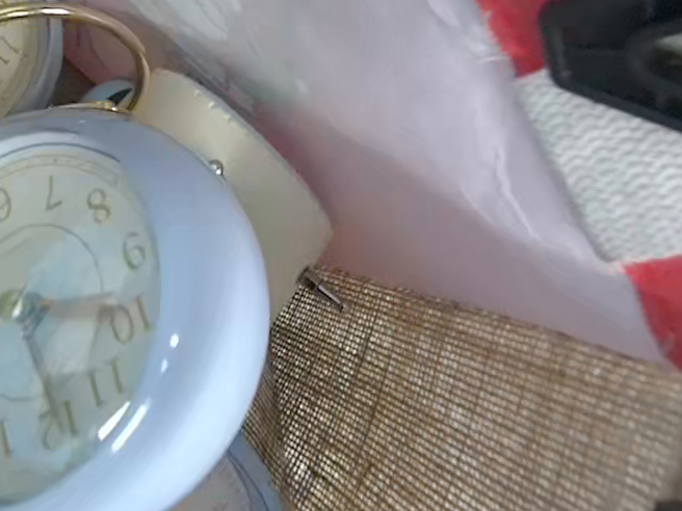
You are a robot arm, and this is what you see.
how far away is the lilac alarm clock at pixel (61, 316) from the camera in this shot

The depth is 5.8 in.

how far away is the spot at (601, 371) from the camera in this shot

The depth is 7.0 in.

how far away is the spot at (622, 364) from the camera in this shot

The depth is 6.8 in.

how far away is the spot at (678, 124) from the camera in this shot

The depth is 4.5 in.

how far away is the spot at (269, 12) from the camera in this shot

The depth is 6.7 in.

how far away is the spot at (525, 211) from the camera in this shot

The depth is 6.2 in.

